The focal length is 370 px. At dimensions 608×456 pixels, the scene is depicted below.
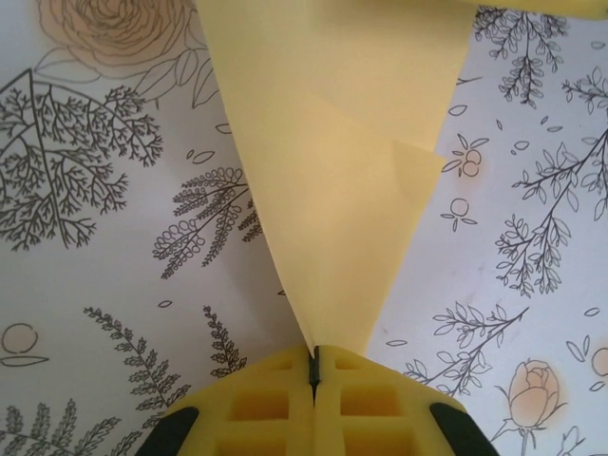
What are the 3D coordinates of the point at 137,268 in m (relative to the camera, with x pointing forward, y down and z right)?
(0.093, 0.010, -0.043)

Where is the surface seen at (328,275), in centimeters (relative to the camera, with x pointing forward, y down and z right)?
(9.8, 1.2, 0.5)

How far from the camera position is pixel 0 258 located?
0.088 m

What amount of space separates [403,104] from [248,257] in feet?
0.206

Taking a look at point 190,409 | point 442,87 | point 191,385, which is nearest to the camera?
point 190,409

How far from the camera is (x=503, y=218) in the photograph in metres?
0.112

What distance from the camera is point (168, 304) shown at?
0.306ft

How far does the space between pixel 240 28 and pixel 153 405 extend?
101 millimetres

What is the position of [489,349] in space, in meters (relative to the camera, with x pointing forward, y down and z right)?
(0.105, 0.035, 0.052)

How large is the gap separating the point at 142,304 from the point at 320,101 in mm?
71

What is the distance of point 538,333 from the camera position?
108mm

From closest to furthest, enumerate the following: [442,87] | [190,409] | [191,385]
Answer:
[190,409] → [191,385] → [442,87]

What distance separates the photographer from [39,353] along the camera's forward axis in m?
0.087

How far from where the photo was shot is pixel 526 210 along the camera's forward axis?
0.372 ft

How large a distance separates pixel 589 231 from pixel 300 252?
94 mm

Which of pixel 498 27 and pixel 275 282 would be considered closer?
pixel 275 282

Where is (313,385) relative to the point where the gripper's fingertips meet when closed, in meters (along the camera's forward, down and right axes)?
(-0.023, -0.004, -0.001)

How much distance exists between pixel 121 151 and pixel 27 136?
0.023m

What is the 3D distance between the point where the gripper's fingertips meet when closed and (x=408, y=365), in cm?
2.7

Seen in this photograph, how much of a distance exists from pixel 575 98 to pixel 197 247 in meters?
0.130

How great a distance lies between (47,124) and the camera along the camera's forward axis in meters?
0.094

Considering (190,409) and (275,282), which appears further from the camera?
(275,282)

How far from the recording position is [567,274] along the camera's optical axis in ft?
0.370

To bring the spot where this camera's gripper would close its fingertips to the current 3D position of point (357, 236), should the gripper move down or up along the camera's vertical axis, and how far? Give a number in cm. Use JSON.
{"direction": "up", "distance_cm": 3.2}

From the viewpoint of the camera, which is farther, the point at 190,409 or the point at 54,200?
the point at 54,200

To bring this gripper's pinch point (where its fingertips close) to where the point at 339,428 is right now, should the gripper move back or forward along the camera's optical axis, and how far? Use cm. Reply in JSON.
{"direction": "back", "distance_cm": 3.7}

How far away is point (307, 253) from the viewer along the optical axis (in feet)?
0.316
